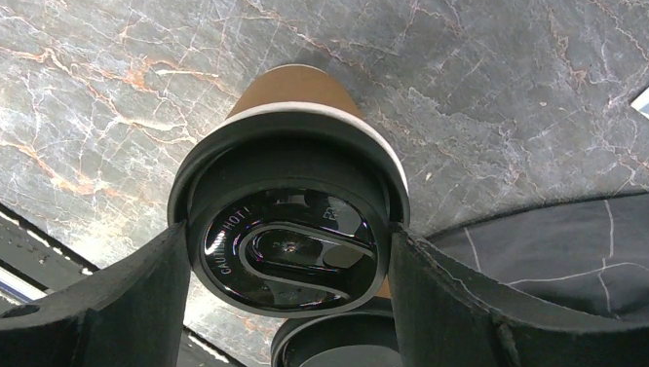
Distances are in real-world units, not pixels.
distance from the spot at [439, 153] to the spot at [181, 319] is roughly 18.8 centimetres
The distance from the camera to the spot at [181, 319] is 12.3 centimetres.
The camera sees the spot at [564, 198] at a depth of 28.6 centimetres.
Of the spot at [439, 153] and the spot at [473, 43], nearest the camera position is the spot at [473, 43].
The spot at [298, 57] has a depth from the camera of 22.4 centimetres.
